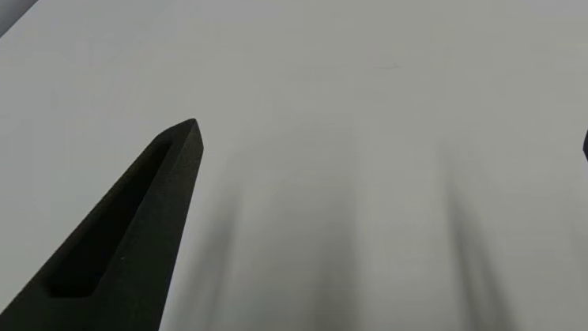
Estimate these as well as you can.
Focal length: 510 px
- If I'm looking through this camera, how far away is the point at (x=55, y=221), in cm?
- I'd say 25.1 cm.
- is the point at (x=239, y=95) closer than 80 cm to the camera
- Yes
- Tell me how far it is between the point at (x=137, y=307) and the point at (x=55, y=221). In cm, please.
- The distance is about 18.5 cm.
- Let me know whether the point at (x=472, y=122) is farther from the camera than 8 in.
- Yes
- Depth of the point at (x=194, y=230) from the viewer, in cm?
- Around 23.6 cm.
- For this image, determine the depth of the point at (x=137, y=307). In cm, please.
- Looks like 8.7 cm.
